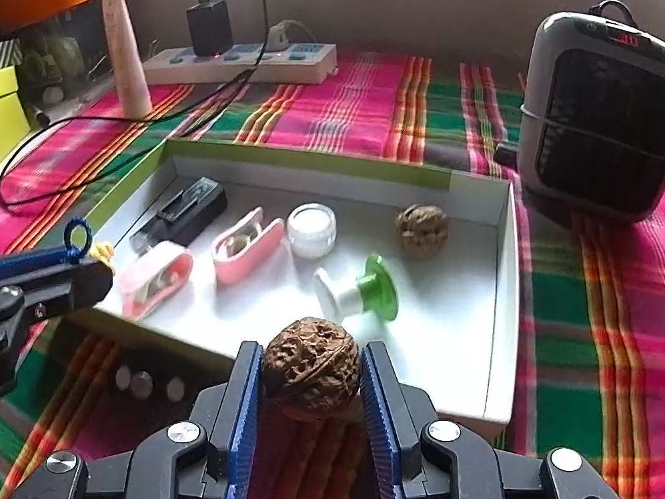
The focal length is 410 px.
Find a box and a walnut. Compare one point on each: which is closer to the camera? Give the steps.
Box: at (453, 337), depth: about 18.9 cm
Walnut: at (312, 361), depth: about 10.5 cm
Depths: 10.5 < 18.9
Closer to the camera: walnut
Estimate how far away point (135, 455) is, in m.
0.070
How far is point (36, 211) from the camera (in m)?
0.304
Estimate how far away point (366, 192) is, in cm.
25.8
